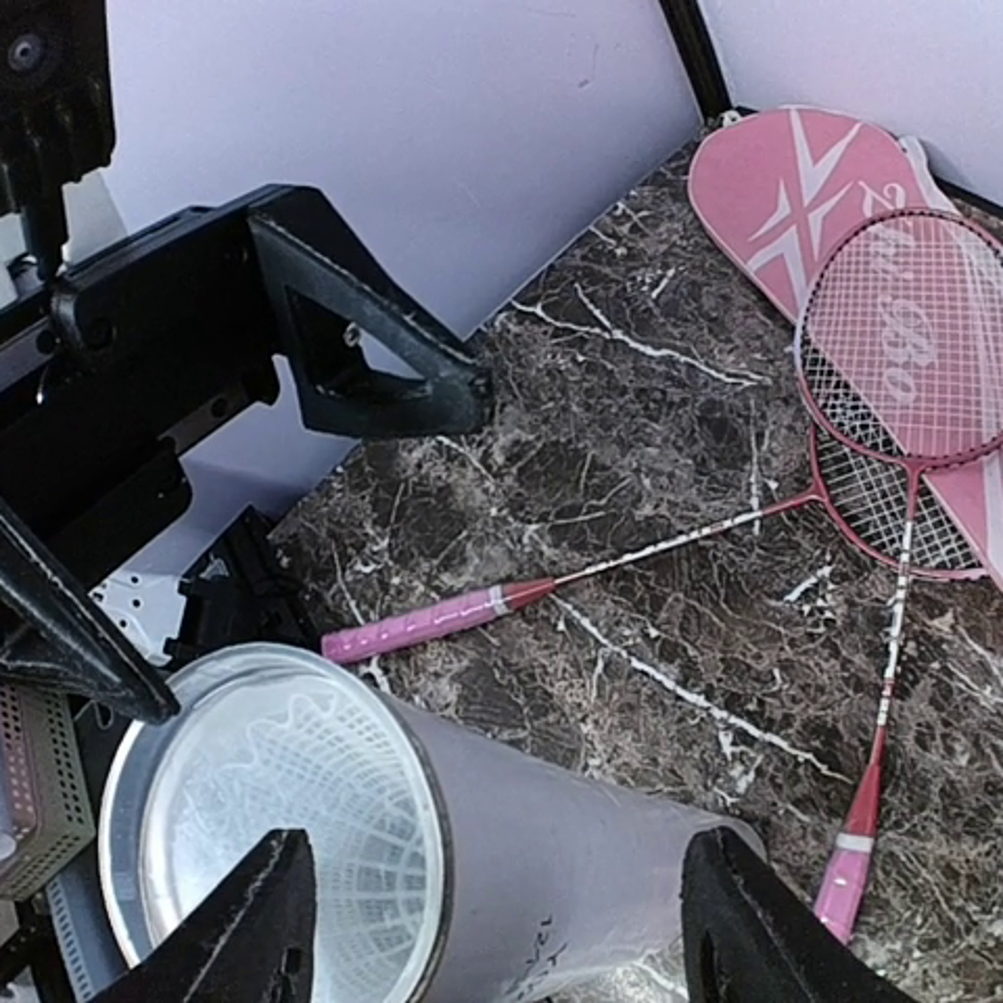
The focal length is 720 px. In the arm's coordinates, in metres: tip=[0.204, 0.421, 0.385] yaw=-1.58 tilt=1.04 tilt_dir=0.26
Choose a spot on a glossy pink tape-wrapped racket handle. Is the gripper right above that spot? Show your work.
Glossy pink tape-wrapped racket handle: at (847, 872)
Spot straight below the gripper: (755, 866)
Error right in the image: about 0.056 m
Error up in the image: about -0.012 m
Image right, in the arm's axes = (cos(yaw), sin(yaw)) = (cos(-1.58), sin(-1.58)) = (-0.009, -1.000)
Image up, in the arm's axes = (-sin(yaw), cos(yaw)) = (1.000, -0.009)
Move = error right * image right + error up * image up = 0.056 * (-0.009, -1.000) + (-0.012) * (1.000, -0.009) = (-0.013, -0.056) m
Target = tip + move = (0.204, 0.421) + (-0.013, -0.056) = (0.191, 0.365) m
Distance to move = sqrt((-0.013)^2 + (-0.056)^2) = 0.057 m
Lined up (within 0.02 m)? 0.057 >= 0.02, so no
